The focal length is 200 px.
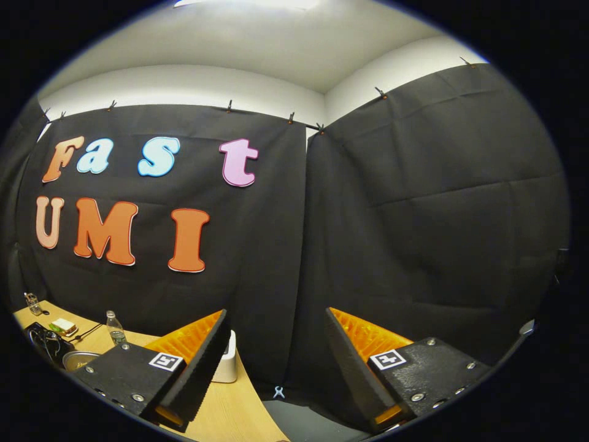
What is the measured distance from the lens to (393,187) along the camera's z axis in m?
0.664

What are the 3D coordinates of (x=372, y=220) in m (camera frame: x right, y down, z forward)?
(0.293, -0.007, 0.718)

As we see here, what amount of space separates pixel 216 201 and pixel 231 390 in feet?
2.563

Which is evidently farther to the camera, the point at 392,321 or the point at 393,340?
the point at 392,321

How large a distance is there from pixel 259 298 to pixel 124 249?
64.3 cm

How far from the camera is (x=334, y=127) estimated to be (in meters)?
0.987

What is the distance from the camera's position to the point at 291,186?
930 millimetres

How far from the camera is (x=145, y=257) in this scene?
636 millimetres

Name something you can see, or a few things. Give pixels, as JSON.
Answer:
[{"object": "pot", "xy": [77, 359]}]

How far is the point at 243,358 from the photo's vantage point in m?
0.751

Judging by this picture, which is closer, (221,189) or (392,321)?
(392,321)

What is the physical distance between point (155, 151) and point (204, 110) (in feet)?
1.111

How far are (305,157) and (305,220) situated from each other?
1.186 ft

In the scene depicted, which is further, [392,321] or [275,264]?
[275,264]

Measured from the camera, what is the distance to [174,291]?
2.230 feet

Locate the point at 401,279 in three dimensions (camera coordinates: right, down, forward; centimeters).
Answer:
(35.6, 20.1, 57.0)

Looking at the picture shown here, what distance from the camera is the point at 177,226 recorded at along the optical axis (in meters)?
0.711

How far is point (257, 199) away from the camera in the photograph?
2.896 feet
